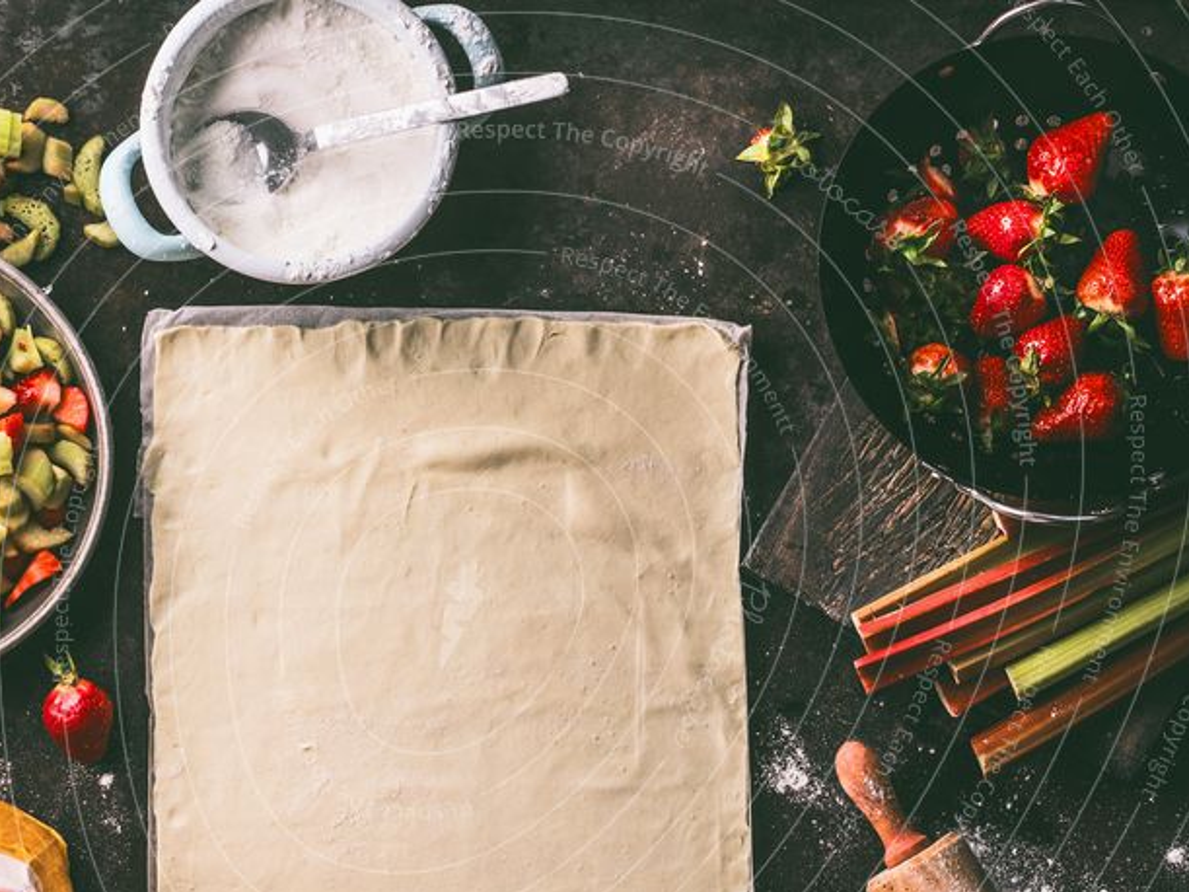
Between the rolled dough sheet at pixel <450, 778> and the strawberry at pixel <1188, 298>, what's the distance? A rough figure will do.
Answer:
About 15 in.
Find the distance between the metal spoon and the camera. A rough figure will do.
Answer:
About 35 in.
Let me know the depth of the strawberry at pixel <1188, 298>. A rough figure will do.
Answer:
About 34 in.
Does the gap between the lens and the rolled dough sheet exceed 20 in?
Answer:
Yes.
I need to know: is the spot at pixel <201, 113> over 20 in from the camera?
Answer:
Yes.
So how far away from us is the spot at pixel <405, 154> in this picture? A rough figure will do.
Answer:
About 36 in.
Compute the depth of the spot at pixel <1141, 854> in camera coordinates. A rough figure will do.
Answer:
About 37 in.
